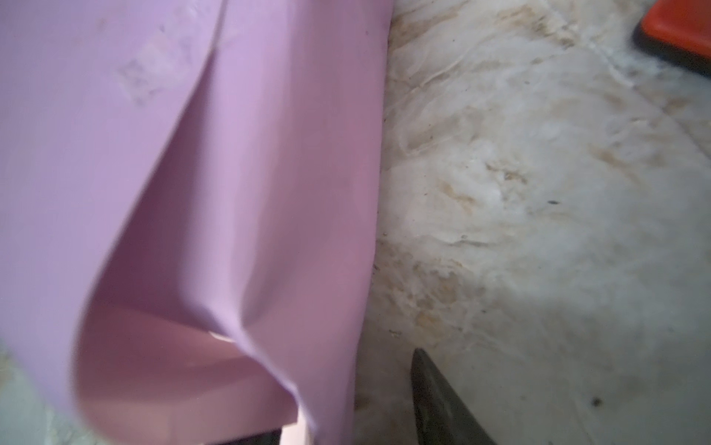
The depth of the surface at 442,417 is 6.5 cm.
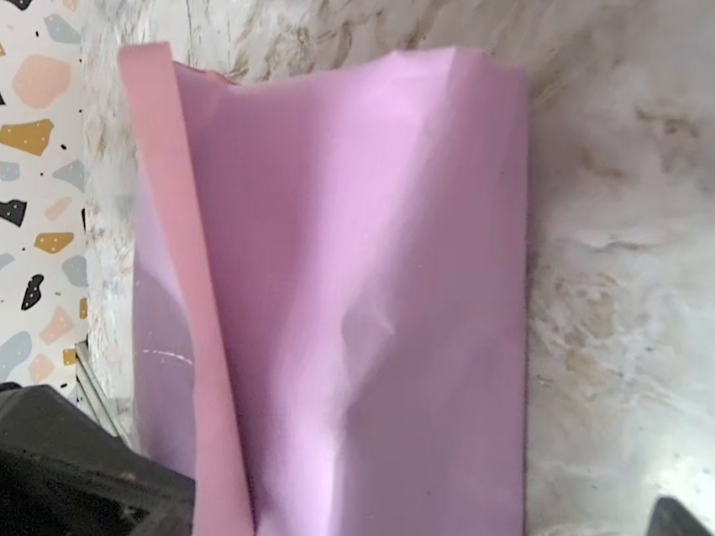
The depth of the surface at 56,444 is 17.2 cm.
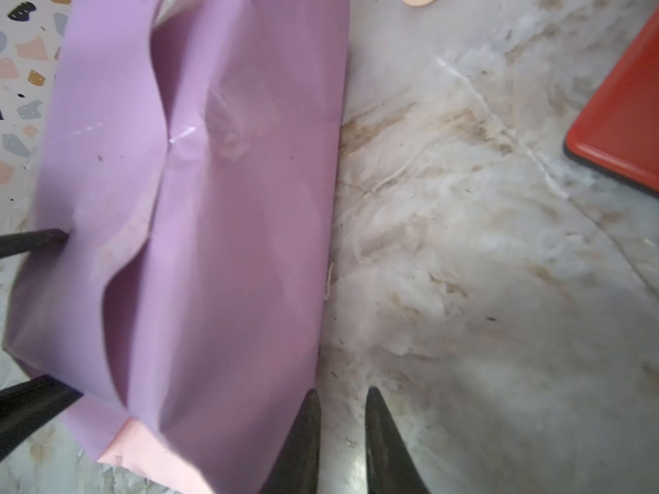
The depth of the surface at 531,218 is 10.2 cm.
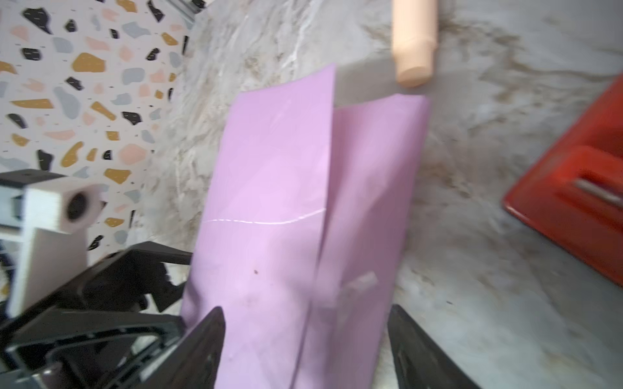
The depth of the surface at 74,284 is 16.2 cm.
